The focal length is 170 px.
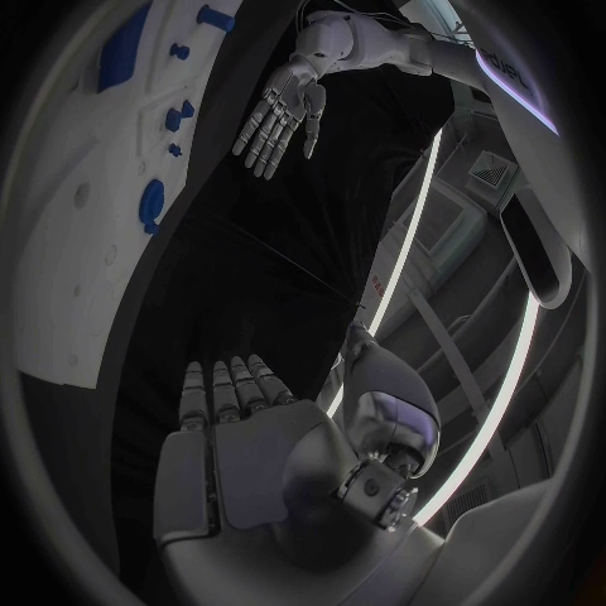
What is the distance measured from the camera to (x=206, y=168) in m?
0.366

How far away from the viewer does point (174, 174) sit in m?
0.214

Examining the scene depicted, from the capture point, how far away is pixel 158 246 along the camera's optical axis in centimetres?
28.2

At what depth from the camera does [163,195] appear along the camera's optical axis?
0.185 m

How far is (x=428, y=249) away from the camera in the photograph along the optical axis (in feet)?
6.511

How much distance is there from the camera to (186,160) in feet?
0.761

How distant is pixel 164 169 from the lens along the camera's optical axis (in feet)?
0.568

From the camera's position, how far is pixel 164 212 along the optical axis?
0.247 meters

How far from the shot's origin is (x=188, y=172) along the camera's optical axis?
27.1cm

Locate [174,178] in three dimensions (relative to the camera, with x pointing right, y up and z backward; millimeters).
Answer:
(-218, 175, -221)
